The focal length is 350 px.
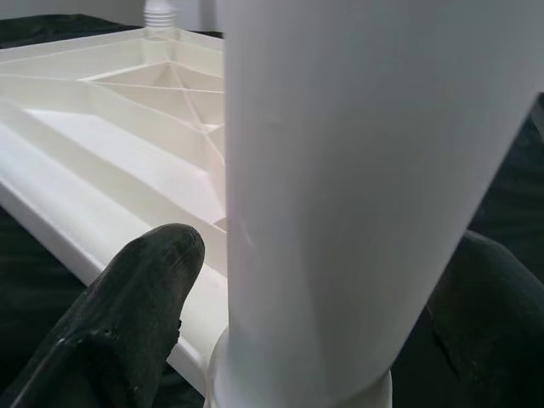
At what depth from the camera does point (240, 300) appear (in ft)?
0.220

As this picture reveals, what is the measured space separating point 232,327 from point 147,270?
2.2 cm

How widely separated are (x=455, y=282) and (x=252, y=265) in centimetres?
4.4

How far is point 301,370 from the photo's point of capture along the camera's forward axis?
66 millimetres

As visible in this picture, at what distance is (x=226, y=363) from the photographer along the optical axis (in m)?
0.081

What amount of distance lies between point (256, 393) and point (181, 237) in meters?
0.039

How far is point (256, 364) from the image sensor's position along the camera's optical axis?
0.231ft

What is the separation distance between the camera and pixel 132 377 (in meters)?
0.061

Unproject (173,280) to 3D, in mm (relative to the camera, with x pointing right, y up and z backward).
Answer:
(-21, -17, -74)

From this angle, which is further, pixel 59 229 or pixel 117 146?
pixel 117 146

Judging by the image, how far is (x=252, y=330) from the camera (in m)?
0.067

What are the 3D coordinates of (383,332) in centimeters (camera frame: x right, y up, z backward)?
(2.1, -2.5, -6.4)

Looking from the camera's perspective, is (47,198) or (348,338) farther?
(47,198)

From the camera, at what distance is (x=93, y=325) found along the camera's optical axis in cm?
5.6

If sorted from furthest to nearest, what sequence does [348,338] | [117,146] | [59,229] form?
[117,146] > [59,229] > [348,338]

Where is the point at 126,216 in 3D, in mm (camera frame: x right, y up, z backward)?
(-81, -9, -191)

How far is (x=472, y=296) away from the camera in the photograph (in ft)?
0.226

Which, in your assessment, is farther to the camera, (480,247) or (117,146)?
(117,146)

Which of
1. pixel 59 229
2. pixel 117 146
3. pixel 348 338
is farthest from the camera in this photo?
pixel 117 146

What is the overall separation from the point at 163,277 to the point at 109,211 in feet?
0.463

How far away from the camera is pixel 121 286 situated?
0.063 meters

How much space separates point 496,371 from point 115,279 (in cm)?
7.2

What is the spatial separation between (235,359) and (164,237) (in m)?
0.032
